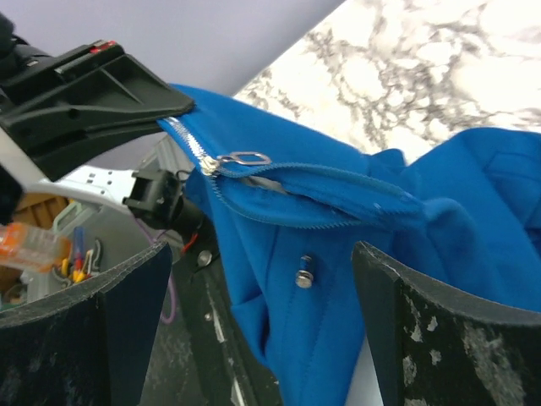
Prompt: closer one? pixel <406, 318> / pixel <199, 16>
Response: pixel <406, 318>

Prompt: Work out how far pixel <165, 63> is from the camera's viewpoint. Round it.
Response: 68cm

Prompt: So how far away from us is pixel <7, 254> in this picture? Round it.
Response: 71cm

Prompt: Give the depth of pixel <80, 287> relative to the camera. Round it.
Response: 9cm

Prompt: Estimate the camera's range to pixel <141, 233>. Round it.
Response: 71cm

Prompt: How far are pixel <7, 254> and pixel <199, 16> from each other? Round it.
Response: 65cm

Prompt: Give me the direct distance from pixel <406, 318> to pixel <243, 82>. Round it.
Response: 77cm

